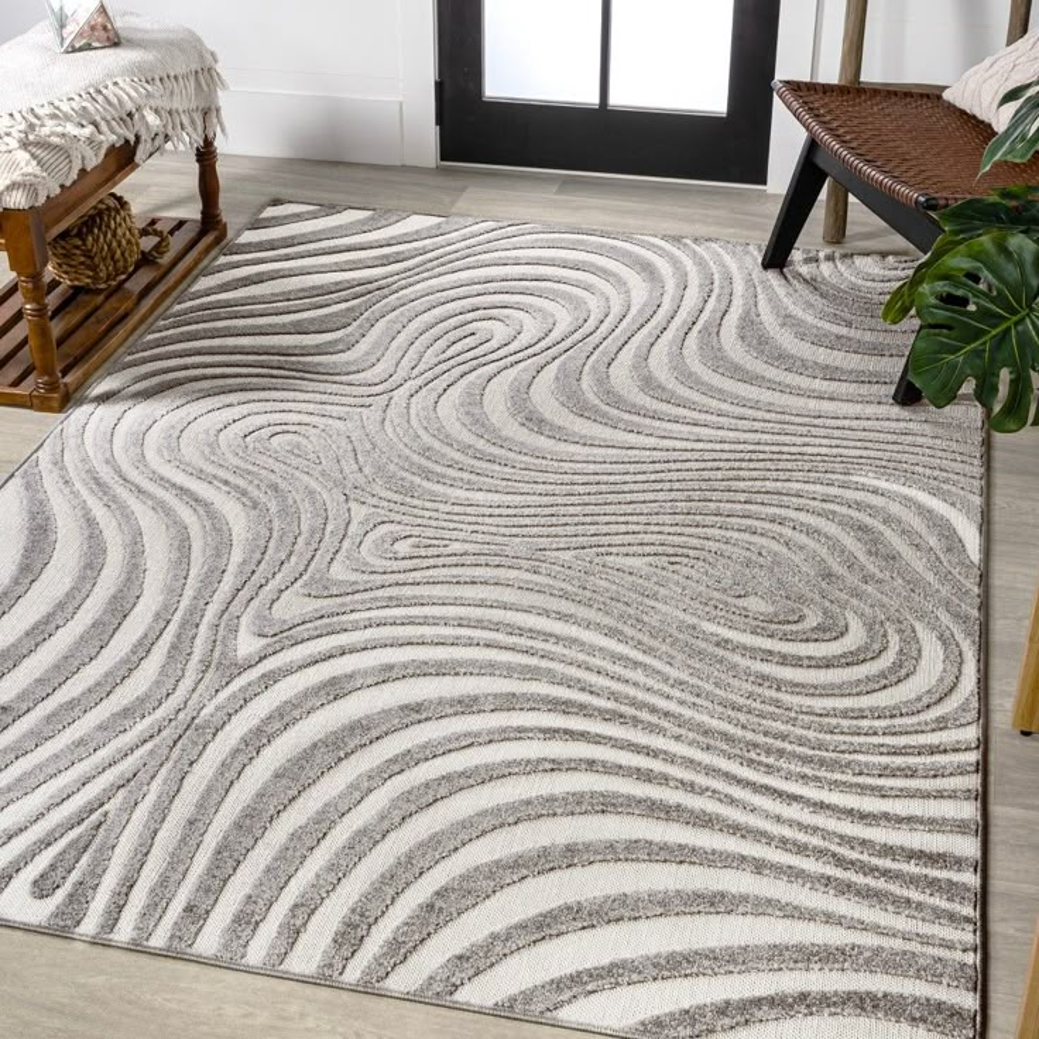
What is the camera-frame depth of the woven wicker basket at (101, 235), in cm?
285.7
